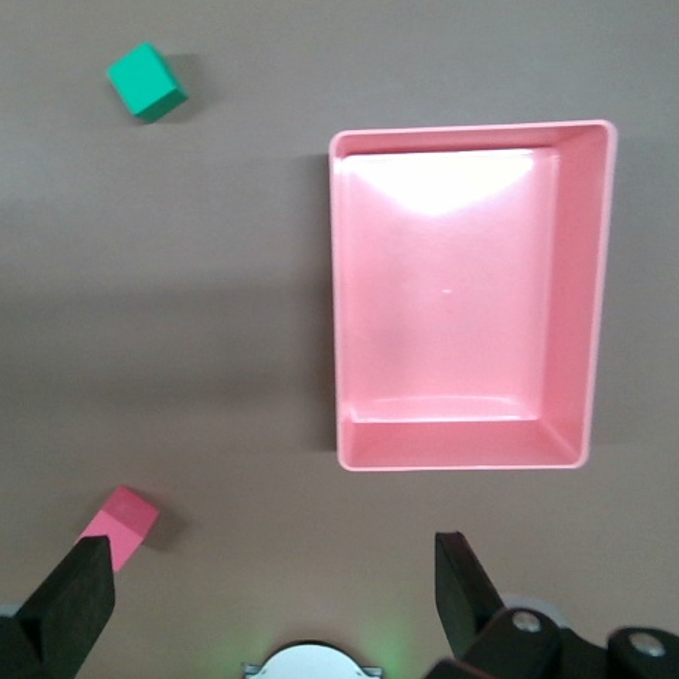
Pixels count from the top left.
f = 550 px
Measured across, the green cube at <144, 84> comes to 0.053 meters.
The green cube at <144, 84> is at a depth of 0.514 meters.
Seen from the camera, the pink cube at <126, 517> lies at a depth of 0.644 meters.
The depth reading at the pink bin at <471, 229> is 0.579 meters.
